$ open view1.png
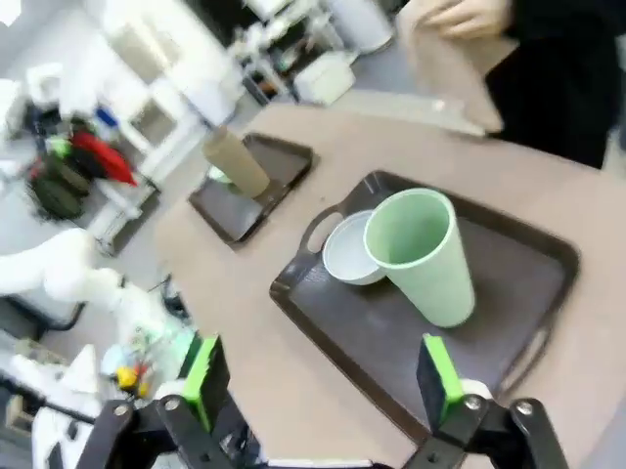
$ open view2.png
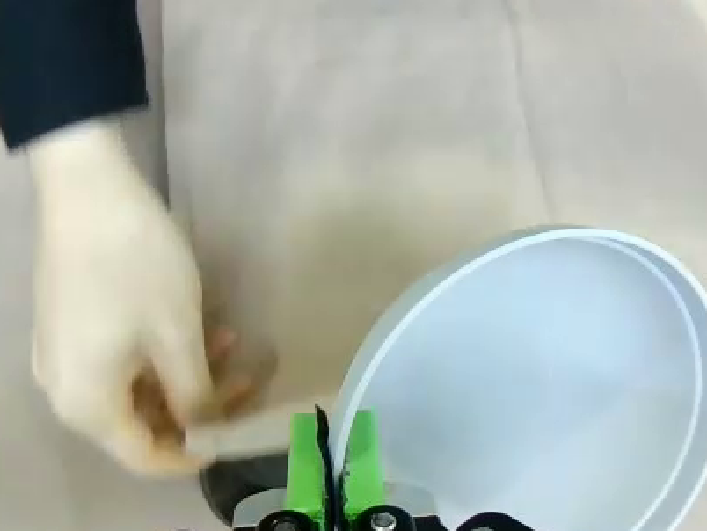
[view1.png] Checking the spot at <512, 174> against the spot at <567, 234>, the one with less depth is the spot at <567, 234>.
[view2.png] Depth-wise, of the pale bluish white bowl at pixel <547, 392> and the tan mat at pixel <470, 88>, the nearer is the pale bluish white bowl.
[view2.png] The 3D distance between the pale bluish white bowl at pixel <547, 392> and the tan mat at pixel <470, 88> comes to 24.0 centimeters.
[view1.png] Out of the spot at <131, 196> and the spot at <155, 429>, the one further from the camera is the spot at <131, 196>.
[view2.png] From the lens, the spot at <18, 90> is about 21.9 centimeters away.
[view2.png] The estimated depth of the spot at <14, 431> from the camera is 34.7 centimeters.
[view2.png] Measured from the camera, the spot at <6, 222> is 33.9 centimeters away.
